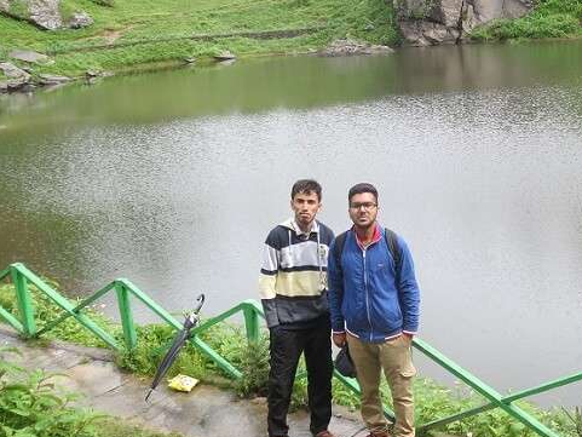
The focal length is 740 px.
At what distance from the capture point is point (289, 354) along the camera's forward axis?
248 inches

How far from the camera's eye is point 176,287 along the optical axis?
587 inches

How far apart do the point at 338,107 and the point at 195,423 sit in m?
26.7

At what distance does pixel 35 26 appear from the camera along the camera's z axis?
56.5m

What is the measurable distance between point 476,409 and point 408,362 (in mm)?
844

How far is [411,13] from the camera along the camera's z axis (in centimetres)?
5520

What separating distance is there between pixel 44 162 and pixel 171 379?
20035 millimetres

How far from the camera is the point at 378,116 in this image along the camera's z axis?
2998cm

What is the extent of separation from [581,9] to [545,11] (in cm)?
254

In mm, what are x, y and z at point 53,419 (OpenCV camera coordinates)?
(-1850, 1566, 5797)

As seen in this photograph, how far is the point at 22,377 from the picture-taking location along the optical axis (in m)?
7.83

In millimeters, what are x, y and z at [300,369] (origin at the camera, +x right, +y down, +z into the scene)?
(98, 1533, 7546)

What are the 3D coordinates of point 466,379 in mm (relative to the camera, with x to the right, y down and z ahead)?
(1433, 1314, 6090)

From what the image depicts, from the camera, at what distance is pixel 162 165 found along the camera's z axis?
25.0 m

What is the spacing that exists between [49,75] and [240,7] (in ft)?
69.4

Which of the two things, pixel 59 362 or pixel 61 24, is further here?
pixel 61 24

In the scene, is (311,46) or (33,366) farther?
(311,46)

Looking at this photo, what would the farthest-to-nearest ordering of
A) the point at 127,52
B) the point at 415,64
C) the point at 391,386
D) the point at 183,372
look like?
1. the point at 127,52
2. the point at 415,64
3. the point at 183,372
4. the point at 391,386

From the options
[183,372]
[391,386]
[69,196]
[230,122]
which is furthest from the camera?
[230,122]

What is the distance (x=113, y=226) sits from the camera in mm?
18851

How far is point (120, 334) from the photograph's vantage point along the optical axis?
9673 mm

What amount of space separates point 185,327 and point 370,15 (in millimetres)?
54667
